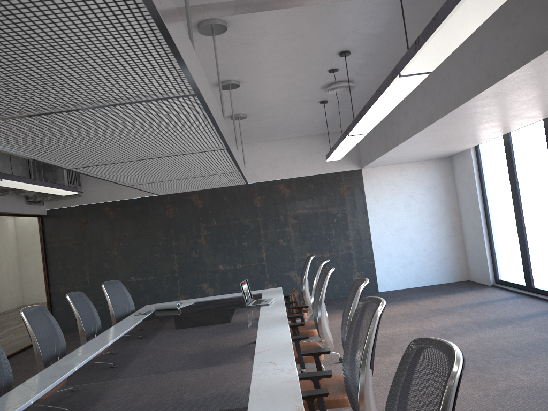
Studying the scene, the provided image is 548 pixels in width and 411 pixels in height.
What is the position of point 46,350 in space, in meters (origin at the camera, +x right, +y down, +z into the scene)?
(-2.02, 1.29, 4.22)

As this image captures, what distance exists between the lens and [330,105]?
24.2ft

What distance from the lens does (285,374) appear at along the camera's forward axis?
2737 millimetres

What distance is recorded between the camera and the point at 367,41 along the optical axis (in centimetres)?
484

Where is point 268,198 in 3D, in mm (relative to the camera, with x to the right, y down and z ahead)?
(-115, -137, 9709)

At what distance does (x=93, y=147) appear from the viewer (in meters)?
3.33

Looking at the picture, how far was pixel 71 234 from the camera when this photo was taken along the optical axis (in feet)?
31.7

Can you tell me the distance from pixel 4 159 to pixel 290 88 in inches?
161

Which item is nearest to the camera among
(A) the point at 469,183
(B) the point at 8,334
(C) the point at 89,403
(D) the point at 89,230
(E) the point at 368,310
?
(E) the point at 368,310

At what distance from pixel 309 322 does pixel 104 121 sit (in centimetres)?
355

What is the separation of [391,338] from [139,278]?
18.2ft

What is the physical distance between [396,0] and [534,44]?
3.89ft

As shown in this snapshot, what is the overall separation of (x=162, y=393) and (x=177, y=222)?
7.14 m

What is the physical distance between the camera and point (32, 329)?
413cm

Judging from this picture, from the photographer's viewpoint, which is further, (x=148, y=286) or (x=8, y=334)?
(x=148, y=286)

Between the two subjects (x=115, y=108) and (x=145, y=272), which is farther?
(x=145, y=272)

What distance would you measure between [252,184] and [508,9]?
21.6ft

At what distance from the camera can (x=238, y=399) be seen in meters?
2.44

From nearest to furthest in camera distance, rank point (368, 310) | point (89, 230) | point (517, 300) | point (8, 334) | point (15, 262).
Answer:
point (368, 310) → point (517, 300) → point (8, 334) → point (15, 262) → point (89, 230)

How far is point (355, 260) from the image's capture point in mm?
9670

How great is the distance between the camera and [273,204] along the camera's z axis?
382 inches

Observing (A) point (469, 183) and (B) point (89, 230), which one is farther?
(B) point (89, 230)

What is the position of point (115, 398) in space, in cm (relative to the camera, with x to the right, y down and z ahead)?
(-91, 110, 271)
